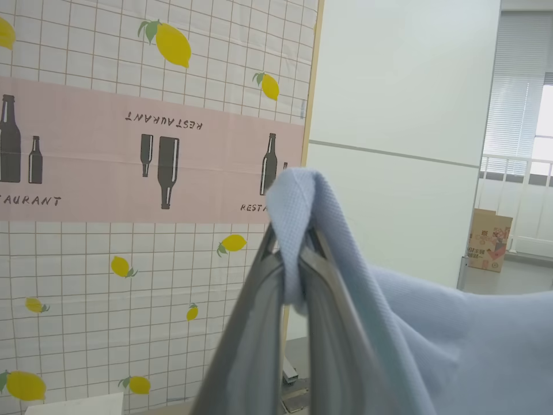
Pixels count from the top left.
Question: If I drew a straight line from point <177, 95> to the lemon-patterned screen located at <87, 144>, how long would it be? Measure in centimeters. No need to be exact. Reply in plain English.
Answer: The distance separating point <177, 95> and the lemon-patterned screen located at <87, 144> is roughly 23 centimetres.

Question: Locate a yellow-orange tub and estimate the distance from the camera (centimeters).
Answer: The camera can't see the yellow-orange tub from here.

